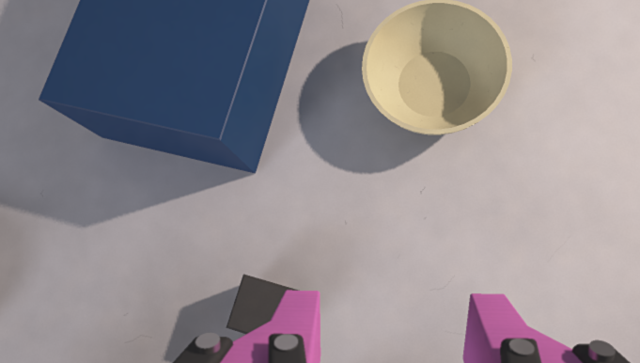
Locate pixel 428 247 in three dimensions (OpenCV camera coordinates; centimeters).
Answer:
(7.0, 4.3, 34.1)

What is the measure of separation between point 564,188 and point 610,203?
2.9cm

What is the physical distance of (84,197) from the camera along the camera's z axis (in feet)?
1.288

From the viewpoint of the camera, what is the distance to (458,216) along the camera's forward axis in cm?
34.3

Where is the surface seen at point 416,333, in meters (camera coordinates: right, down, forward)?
(0.060, 0.095, 0.329)

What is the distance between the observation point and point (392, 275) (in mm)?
340

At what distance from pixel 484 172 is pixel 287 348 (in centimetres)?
27.5

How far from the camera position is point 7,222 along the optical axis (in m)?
0.398

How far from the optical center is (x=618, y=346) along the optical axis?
1.007 ft

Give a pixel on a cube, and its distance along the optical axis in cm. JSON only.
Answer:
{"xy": [255, 304], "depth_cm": 31.8}

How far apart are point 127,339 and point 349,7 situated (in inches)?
11.08

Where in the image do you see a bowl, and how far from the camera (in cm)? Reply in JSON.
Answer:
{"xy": [437, 66], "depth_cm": 36.8}

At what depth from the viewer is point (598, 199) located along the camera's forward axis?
1.083ft

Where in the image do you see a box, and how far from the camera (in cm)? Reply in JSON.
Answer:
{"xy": [181, 54], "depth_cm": 32.6}

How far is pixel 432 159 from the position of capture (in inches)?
13.99

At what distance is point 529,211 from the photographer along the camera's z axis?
33.6 centimetres

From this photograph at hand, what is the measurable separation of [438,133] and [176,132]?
0.518 ft
